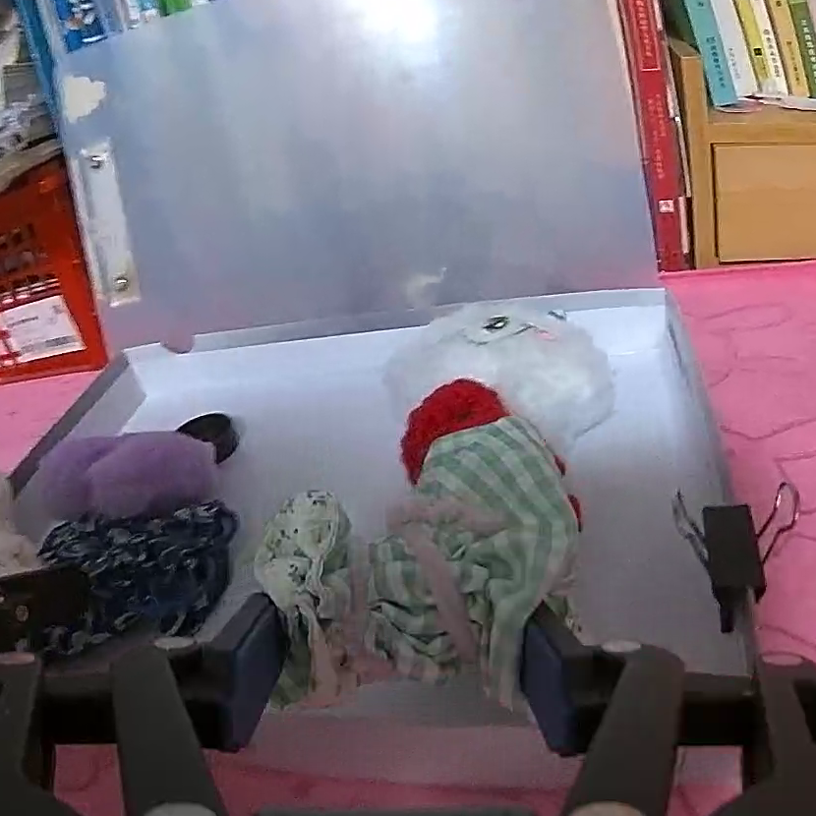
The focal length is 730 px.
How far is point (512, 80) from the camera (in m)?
0.344
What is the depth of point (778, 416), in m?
0.277
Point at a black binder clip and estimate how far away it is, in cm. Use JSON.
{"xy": [734, 549], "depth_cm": 18.4}
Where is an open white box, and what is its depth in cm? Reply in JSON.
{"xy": [700, 421], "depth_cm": 24.0}
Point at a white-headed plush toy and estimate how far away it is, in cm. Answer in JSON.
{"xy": [503, 372], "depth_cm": 28.3}
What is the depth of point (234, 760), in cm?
20.0
